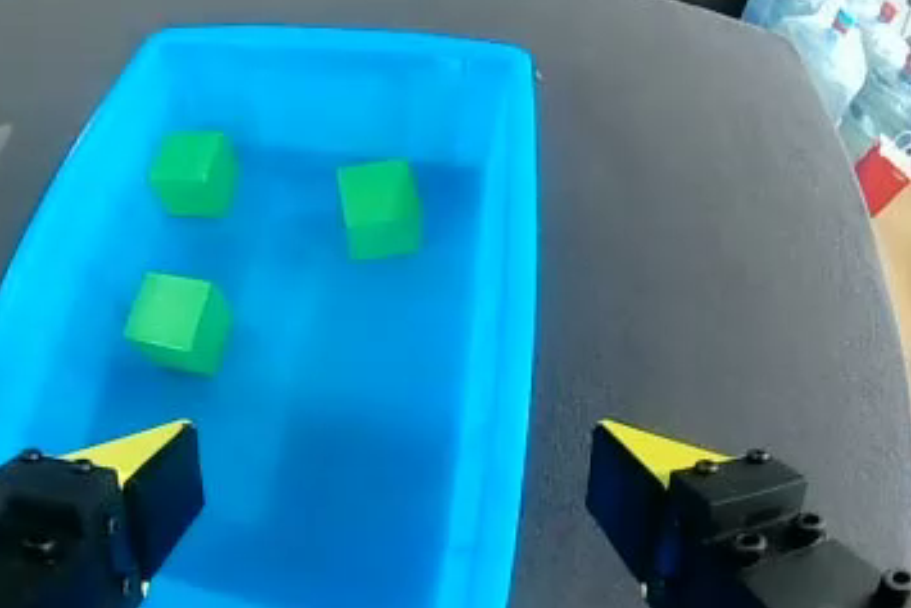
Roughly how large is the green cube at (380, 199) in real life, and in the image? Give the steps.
Physical span ≈ 3.9 cm
Opposite edges: (374, 162), (389, 255)
Span in pixels = √((389 − 374)² + (255 − 162)²) = 94 px
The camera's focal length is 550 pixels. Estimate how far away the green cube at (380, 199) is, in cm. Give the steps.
Distance from the camera = focal length × physical span ÷ span in pixels = 550 × 3.9 ÷ 94 = 22.8 cm
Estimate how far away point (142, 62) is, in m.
0.206
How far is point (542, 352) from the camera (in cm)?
21.4
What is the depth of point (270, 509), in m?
0.176
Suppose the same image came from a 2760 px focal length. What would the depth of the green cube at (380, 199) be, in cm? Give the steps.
Distance from the camera = focal length × physical span ÷ span in pixels = 2760 × 3.9 ÷ 94 = 114.5 cm
